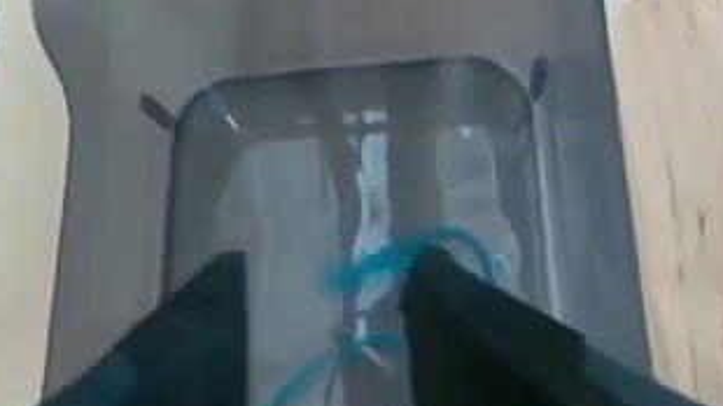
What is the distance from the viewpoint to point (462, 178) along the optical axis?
9.37 inches

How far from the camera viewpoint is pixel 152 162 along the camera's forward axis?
9.88 inches

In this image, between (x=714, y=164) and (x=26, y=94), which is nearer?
(x=714, y=164)

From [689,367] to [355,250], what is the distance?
0.095 m

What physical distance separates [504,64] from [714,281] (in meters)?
0.086

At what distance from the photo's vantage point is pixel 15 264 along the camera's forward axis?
254mm

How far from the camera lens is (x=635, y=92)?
239 mm

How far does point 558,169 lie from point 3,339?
18.8 centimetres

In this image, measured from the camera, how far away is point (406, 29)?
23.8 cm

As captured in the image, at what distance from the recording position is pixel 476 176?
238mm

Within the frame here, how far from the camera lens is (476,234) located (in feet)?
0.764

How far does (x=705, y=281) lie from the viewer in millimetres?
222

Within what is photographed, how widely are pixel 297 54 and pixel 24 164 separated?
0.109 meters

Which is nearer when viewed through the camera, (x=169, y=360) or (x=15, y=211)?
(x=169, y=360)

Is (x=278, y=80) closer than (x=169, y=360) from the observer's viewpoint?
No

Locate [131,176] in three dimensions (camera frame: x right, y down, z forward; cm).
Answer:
(-7.8, -0.9, 24.9)

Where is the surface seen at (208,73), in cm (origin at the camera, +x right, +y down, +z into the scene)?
(-5.3, -4.4, 25.4)

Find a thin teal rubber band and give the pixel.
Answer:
(348, 351)
